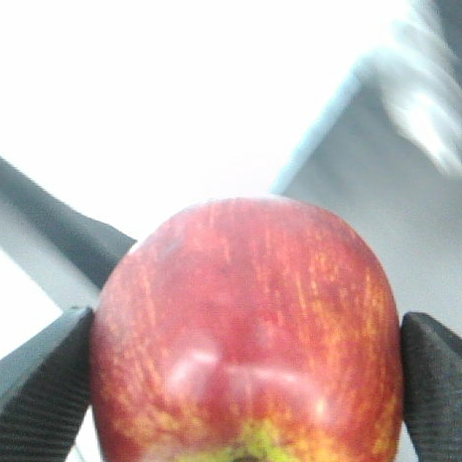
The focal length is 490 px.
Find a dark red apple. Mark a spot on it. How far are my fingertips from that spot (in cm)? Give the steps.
Where the fingertips would meet: pixel (253, 345), depth ≈ 12.0 cm
Dark red apple: pixel (245, 358), depth ≈ 9.3 cm
Ahead = object depth − fingertip depth = 9.3 − 12.0 = -2.7 cm
Right of the fingertips ≈ -0.2 cm
Down from the fingertips ≈ -0.4 cm
Total distance = √(ahead² + right² + down²) = √((-2.7)² + (-0.2)² + (-0.4)²) = 2.7 cm
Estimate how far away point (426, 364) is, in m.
0.104
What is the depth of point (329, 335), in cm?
9.9
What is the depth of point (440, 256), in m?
0.328
